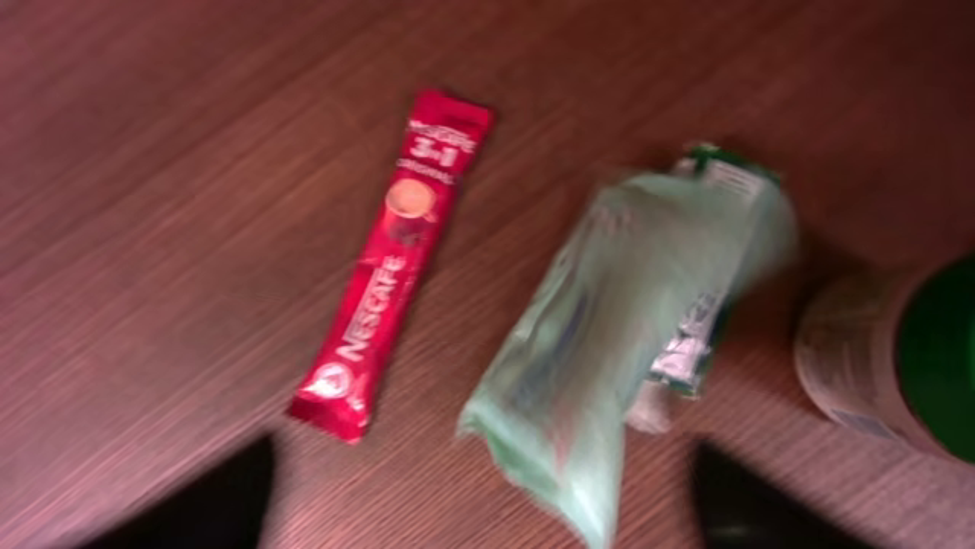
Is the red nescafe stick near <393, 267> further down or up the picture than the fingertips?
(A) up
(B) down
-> (A) up
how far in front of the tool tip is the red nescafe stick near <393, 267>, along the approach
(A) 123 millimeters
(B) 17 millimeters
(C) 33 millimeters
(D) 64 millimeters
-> (A) 123 millimeters
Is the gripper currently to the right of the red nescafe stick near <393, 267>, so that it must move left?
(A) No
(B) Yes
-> (B) Yes
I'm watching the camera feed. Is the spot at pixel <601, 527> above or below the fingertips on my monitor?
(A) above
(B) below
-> (B) below
